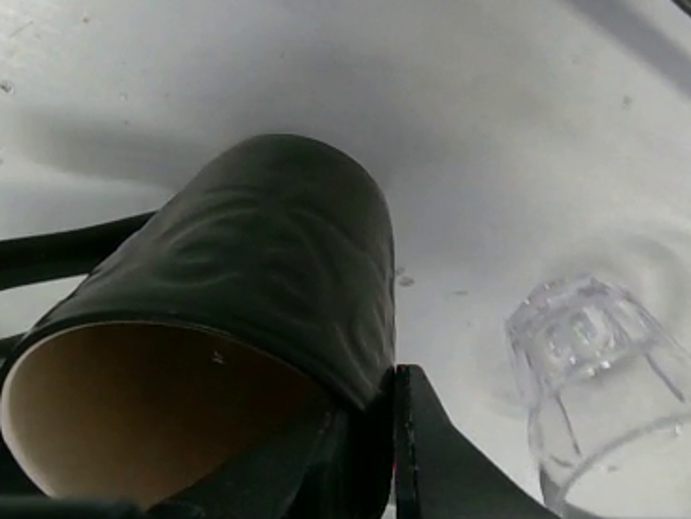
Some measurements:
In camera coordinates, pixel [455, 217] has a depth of 22.2 centimeters.
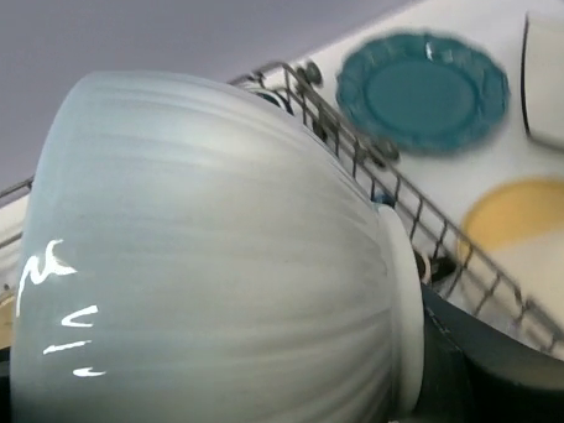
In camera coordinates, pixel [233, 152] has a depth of 7.8 centimeters.
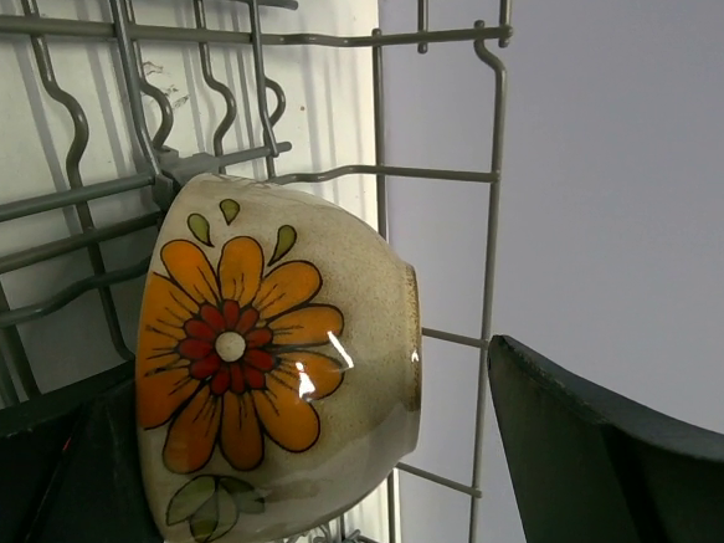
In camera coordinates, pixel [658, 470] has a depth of 6.1 centimeters.
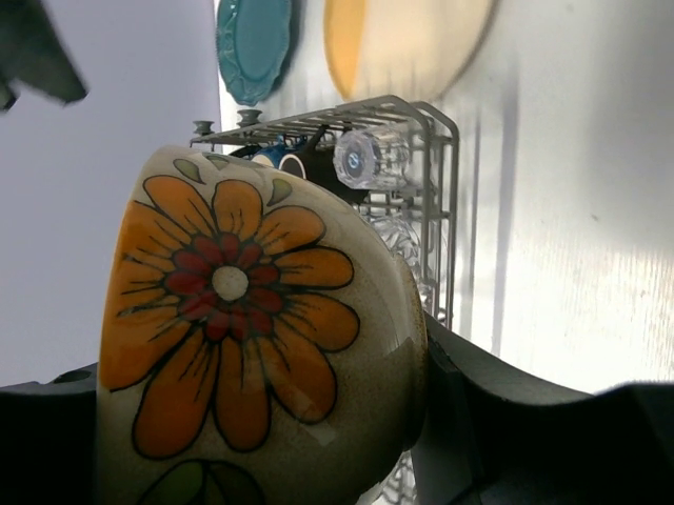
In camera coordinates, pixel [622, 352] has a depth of 28.8 centimeters.
